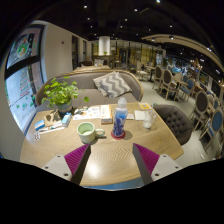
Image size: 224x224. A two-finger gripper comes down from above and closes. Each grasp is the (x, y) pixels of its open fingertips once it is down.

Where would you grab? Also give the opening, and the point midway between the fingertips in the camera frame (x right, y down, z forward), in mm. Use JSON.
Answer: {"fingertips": [[115, 103], [129, 106]], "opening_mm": 69, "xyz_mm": [45, -32, 414]}

